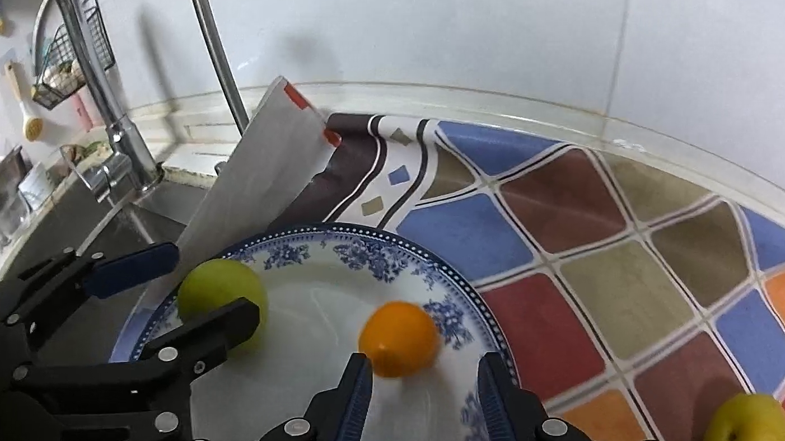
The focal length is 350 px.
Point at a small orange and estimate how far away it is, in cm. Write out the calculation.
Position in the image: (399, 339)
Opposite edges: (377, 308), (420, 369)
Apparent size = sqrt((420 - 377)**2 + (369 - 308)**2) = 75 px
Physical size ~ 3.2 cm
Depth = focal length * physical size / apparent size = 350 * 3.2 / 75 = 14.9 cm
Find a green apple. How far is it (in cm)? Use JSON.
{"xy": [216, 281], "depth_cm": 14.6}
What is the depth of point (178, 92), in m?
0.324
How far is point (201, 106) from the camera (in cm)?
32.4
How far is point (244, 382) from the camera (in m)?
0.155
